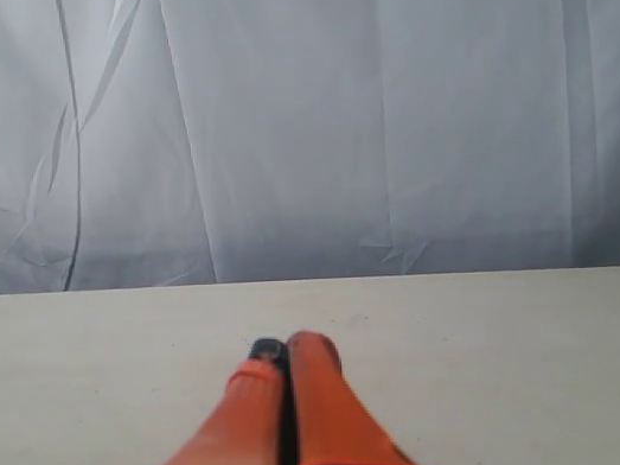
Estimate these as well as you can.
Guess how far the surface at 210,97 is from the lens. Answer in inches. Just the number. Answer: 28.2
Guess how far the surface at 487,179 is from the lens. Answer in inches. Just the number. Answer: 28.8
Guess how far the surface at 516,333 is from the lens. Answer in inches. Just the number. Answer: 23.3
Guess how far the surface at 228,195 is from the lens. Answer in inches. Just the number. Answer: 30.4
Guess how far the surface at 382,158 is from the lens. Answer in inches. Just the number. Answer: 28.8
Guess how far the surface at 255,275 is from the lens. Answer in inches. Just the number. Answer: 32.4
